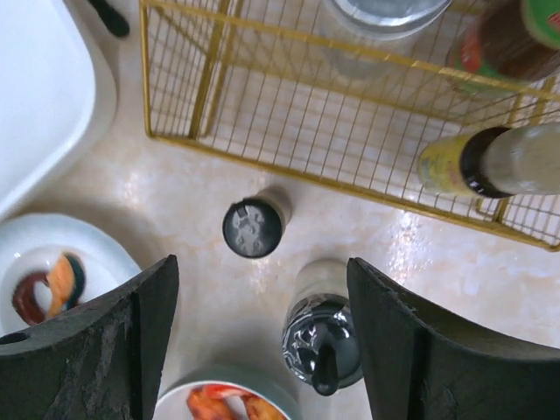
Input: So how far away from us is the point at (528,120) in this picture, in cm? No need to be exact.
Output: 31 cm or so.
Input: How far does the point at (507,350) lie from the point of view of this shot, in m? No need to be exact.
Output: About 0.06 m.
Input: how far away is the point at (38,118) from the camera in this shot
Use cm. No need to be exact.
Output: I'd say 37 cm.
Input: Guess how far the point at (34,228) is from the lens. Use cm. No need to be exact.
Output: 35 cm.
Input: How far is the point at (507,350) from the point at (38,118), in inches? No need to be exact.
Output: 17 in
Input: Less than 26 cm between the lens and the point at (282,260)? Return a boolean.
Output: false
